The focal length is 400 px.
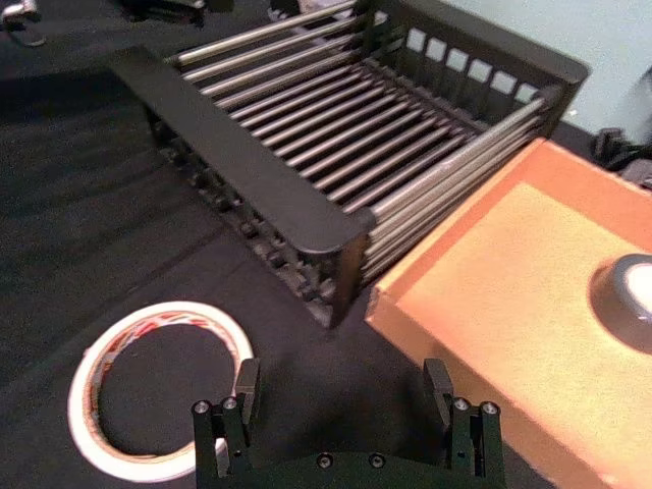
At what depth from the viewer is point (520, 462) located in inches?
7.95

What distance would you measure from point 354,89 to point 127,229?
0.242 meters

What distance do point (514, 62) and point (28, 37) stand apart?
19.99 inches

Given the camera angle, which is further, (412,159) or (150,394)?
(412,159)

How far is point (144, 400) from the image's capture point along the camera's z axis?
0.211 m

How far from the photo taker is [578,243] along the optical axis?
0.295 metres

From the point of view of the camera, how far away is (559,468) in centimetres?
18.6

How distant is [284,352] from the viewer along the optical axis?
0.232 meters

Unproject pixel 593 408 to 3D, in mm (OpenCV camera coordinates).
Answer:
(147, 87, 220)

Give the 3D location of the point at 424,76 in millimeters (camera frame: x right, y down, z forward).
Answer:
(91, -165, 380)

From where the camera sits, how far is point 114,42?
451 mm

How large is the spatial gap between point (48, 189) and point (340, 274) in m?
0.251

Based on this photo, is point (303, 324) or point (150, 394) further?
point (303, 324)

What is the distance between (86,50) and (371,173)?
362mm

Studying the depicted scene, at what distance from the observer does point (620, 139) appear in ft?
1.107

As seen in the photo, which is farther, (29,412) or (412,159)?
(412,159)

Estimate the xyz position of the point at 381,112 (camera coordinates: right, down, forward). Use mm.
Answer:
(50, -131, 380)

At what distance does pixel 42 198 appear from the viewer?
297 millimetres

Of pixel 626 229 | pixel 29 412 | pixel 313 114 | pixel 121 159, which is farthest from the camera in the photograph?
pixel 313 114

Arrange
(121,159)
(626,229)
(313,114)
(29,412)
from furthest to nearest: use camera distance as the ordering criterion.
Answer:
(313,114), (121,159), (626,229), (29,412)

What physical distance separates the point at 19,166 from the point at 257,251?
0.702 ft

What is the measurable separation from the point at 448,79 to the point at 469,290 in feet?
0.685

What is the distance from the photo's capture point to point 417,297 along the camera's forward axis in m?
0.260
